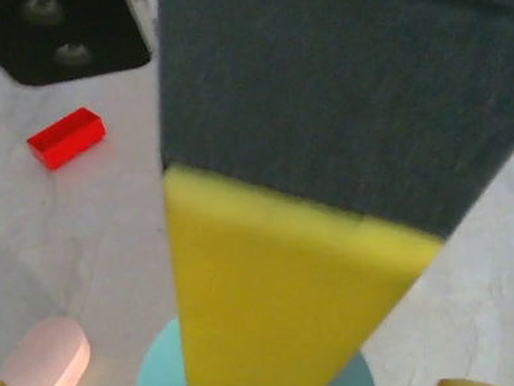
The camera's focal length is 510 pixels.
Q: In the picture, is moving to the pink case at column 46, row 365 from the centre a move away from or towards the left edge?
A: towards
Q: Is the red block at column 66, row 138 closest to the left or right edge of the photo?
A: left
